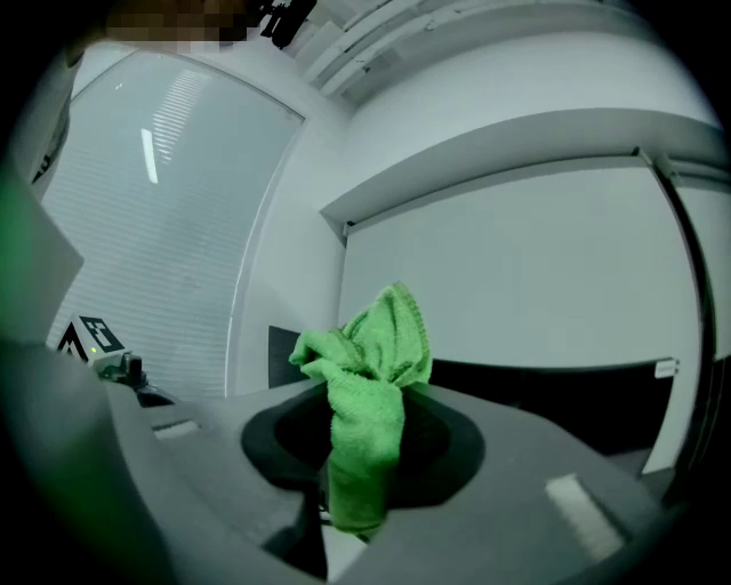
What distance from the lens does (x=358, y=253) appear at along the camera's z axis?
77.8cm

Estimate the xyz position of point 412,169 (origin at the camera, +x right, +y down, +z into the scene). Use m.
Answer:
(0.164, -0.429, 0.525)

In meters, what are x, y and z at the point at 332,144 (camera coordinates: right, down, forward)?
(-0.214, -0.939, 0.899)

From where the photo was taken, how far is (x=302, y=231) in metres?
0.733

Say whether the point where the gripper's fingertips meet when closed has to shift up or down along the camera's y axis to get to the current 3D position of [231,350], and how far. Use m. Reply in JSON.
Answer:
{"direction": "down", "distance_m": 0.151}

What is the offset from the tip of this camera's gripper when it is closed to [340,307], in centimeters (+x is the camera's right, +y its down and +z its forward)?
(-10.8, 2.4, 66.1)

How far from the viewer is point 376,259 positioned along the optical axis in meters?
0.695

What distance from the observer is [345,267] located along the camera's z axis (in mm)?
811

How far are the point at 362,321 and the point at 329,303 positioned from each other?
740 millimetres

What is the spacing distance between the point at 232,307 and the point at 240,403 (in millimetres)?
647

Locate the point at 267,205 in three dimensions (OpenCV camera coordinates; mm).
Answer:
(-414, -361, 624)

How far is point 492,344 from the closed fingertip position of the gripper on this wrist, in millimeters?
429

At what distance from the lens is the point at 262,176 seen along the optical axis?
2.031ft

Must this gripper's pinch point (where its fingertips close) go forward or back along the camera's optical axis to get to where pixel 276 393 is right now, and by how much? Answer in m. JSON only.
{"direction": "back", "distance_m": 0.041}

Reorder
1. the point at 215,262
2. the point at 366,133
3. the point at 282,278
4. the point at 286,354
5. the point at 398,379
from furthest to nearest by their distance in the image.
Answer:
1. the point at 366,133
2. the point at 282,278
3. the point at 215,262
4. the point at 286,354
5. the point at 398,379

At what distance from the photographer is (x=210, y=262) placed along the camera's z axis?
48.0 centimetres

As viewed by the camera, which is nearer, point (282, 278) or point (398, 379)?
point (398, 379)

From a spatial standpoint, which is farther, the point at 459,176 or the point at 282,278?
the point at 282,278

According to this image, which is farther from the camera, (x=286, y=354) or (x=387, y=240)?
(x=387, y=240)

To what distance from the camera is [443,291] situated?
489mm

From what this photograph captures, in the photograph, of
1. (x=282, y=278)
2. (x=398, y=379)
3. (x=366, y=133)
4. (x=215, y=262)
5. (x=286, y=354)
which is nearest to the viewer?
(x=398, y=379)

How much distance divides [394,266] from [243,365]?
0.654 meters

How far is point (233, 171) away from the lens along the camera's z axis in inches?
20.67

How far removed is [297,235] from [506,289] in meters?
0.787

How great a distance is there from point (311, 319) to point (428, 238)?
22.91 inches

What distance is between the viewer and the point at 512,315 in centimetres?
35.4

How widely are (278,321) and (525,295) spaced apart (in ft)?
2.639
